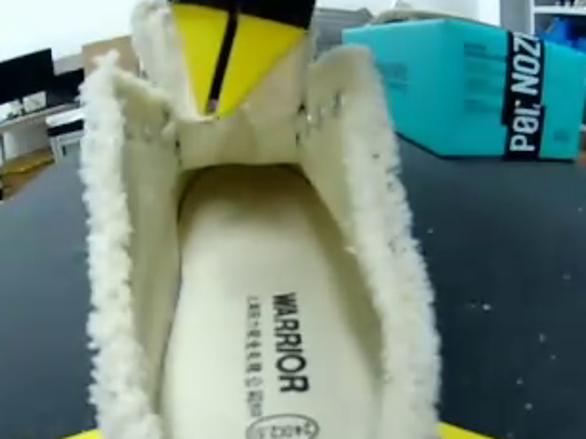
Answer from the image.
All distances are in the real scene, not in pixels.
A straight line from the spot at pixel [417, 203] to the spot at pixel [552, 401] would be 18.6 cm long.
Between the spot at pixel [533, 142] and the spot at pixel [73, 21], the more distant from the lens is the spot at pixel [73, 21].
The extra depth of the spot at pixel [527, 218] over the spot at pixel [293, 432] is 17.6 cm.
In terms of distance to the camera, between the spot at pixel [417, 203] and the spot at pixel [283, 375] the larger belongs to the spot at pixel [417, 203].
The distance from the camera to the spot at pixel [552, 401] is 11.2 cm.
